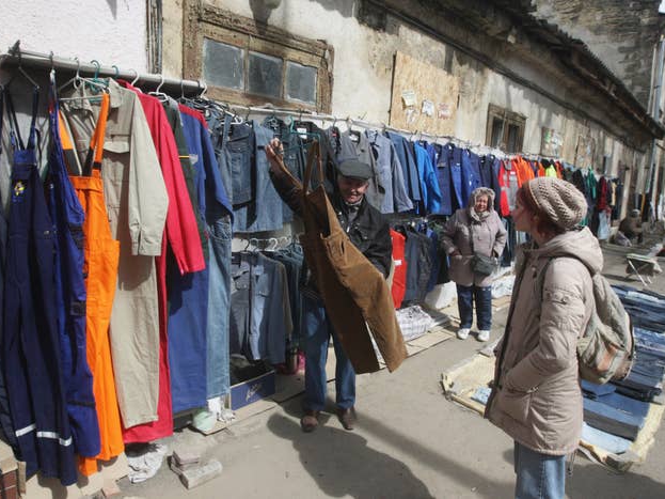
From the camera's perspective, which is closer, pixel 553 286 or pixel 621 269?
pixel 553 286

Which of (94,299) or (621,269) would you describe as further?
(621,269)

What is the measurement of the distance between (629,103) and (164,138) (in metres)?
15.5

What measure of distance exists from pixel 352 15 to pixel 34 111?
348 cm

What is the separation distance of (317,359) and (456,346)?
2.49m

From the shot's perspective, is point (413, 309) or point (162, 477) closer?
point (162, 477)

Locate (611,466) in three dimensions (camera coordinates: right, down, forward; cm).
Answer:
(194, 151, 313)

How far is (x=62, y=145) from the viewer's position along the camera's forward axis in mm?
2325

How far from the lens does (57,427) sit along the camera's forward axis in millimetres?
2329

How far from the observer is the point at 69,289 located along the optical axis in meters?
2.29

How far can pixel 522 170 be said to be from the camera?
748 cm

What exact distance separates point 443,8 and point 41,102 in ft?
16.9

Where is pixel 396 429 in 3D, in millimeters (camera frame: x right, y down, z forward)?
(494, 1381, 3456)

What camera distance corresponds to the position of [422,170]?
540cm

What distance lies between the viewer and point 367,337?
113 inches

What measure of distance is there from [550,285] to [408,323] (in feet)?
11.7

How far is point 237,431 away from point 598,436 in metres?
2.75

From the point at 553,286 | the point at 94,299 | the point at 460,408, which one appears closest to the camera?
the point at 553,286

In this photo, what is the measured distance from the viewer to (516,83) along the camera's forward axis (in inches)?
320

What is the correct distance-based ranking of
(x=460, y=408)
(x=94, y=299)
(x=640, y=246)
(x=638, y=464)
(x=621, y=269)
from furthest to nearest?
(x=640, y=246) > (x=621, y=269) > (x=460, y=408) > (x=638, y=464) > (x=94, y=299)

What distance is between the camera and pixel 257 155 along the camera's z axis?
3.58m

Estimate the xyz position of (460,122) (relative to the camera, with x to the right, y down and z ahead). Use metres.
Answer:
(1.93, -1.92, 6.77)

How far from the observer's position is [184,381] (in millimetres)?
2966
